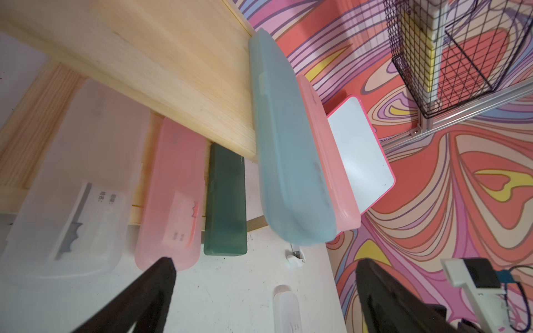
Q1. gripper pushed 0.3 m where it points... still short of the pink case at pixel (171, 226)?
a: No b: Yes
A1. a

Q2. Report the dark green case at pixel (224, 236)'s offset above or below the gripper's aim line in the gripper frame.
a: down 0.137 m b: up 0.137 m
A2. a

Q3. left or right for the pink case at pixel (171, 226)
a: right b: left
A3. b

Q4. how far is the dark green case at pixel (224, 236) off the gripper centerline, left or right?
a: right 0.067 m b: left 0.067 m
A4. b

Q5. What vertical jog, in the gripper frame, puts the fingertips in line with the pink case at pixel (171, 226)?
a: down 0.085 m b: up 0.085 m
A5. a

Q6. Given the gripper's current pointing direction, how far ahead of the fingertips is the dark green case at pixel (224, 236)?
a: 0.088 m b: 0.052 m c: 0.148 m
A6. c

